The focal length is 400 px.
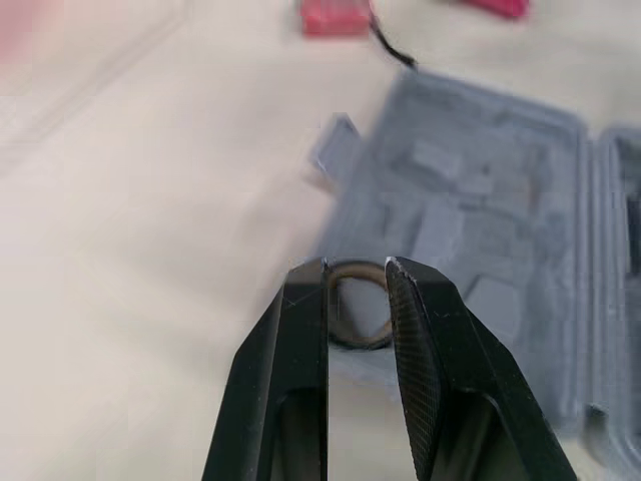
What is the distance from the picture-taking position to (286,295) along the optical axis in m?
0.074

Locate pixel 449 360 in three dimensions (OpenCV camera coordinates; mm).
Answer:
(20, 19, 61)

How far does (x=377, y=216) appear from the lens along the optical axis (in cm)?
20.6

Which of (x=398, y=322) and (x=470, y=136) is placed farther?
(x=470, y=136)

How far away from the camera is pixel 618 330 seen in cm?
16.4

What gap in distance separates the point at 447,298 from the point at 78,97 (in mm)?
284

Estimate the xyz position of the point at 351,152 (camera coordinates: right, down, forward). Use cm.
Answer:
(1.7, -4.5, 21.1)

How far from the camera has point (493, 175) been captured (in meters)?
0.228

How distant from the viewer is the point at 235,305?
182 millimetres

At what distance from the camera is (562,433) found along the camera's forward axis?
0.471 feet

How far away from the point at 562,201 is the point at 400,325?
17.8 centimetres

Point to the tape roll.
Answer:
[358, 339]

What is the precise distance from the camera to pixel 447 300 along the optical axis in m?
0.072

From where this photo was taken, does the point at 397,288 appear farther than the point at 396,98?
No

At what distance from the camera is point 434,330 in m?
0.065

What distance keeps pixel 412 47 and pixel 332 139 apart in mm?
160

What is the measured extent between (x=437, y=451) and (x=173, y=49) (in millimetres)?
321

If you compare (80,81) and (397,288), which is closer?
(397,288)
